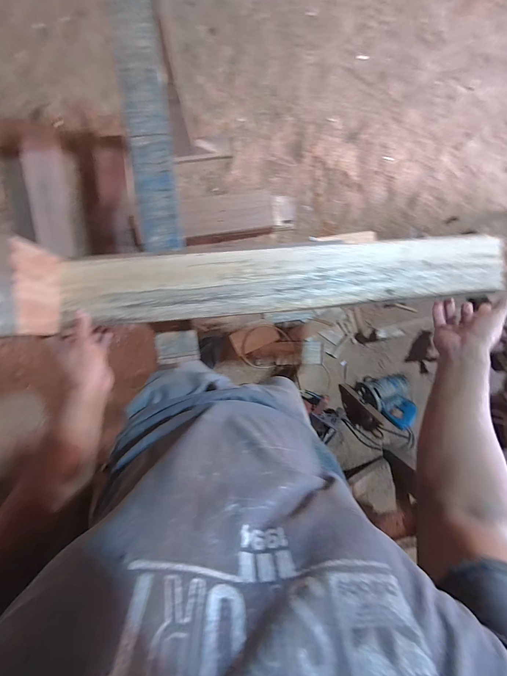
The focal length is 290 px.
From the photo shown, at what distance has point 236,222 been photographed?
1.293 metres

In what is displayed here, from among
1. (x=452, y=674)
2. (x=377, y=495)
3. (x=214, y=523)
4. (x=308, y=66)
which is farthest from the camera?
(x=308, y=66)

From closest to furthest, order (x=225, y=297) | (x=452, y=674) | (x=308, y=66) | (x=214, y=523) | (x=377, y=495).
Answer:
(x=452, y=674), (x=214, y=523), (x=225, y=297), (x=377, y=495), (x=308, y=66)

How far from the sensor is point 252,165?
1283 mm

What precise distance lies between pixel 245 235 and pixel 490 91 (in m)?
1.313

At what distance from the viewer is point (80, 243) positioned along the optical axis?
4.072ft

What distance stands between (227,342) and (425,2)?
1.645 meters

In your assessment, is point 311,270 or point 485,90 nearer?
point 311,270

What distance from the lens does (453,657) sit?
0.162 m

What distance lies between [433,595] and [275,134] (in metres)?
1.545

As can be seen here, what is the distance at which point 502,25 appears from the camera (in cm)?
137.7

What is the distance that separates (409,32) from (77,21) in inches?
55.34

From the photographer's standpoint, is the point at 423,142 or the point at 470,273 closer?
the point at 470,273

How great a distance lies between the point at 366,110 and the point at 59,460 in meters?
1.696

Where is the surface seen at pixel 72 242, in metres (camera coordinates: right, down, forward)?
(-0.760, -0.400, 1.234)

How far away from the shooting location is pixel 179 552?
19.0 cm

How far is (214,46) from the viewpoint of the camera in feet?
3.899

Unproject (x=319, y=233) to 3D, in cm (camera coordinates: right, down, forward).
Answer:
(29.8, -47.4, 132.9)

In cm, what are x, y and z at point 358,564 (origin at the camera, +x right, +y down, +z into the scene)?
(7.1, 15.4, 19.9)

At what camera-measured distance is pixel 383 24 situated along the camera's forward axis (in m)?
1.287

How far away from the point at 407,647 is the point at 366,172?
1.569 meters

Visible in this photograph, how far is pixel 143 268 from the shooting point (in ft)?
1.607

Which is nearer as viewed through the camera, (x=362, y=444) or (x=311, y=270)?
(x=311, y=270)
